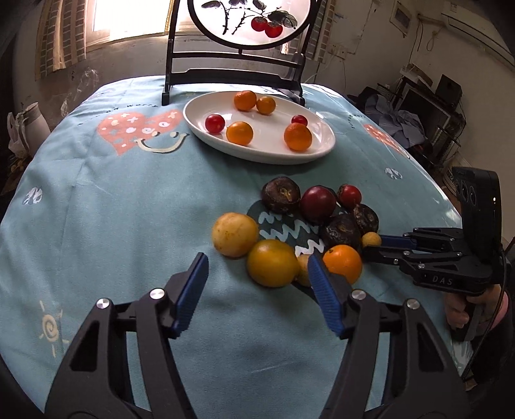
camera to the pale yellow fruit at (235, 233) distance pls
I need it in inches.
5.9 inches
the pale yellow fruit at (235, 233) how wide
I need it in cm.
3.6 centimeters
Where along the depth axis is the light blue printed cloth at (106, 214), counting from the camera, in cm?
15.5 centimeters
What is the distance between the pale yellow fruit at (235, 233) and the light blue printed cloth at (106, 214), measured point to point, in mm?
135 millimeters
